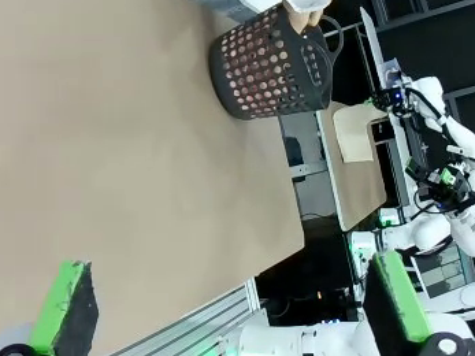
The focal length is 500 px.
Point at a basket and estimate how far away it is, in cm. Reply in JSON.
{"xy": [270, 67], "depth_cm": 94.2}
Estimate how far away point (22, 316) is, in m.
0.476
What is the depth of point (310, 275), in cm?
213.5
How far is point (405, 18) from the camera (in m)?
4.532
